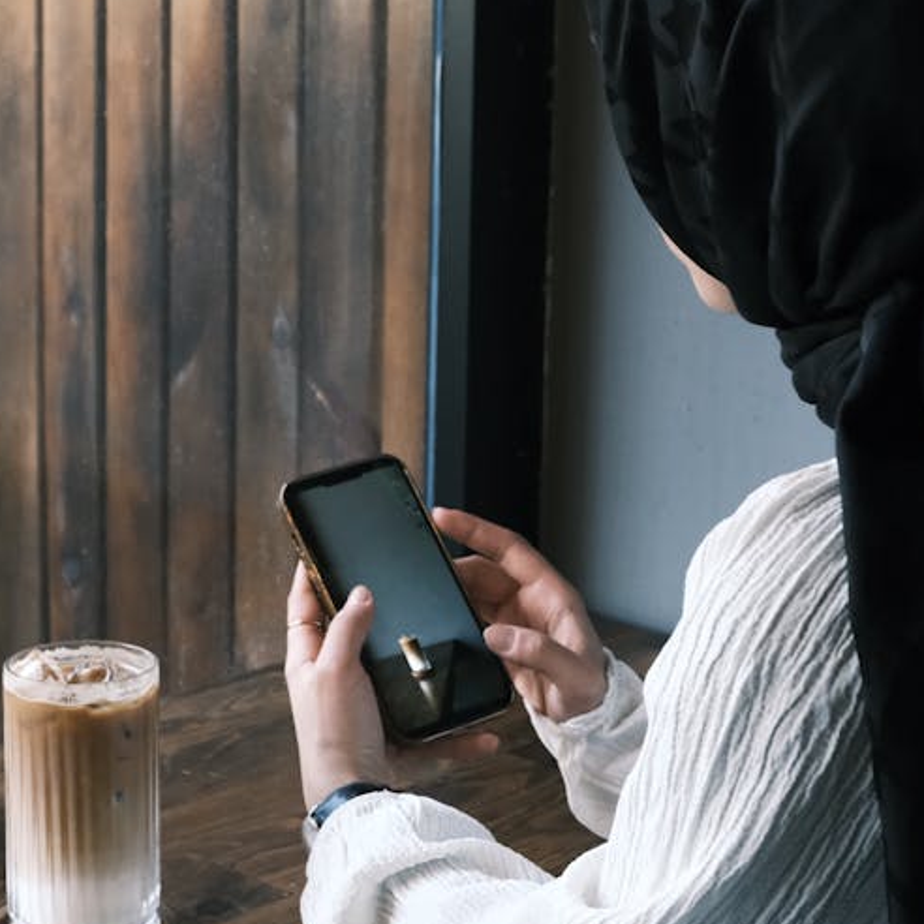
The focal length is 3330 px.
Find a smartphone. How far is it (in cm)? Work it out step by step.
Location: (406, 594)
Edge pixels: (329, 468), (466, 727)
Apparent size = sqrt((466 - 329)^2 + (727 - 468)^2) = 293 px
Real size: about 14.2 cm
Distance = focal length * real size / apparent size = 3330 * 14.2 / 293 = 161.4 cm
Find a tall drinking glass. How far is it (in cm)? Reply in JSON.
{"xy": [79, 802], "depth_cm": 145.4}
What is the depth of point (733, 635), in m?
1.241
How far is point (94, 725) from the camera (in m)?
1.457
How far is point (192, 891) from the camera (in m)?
1.569
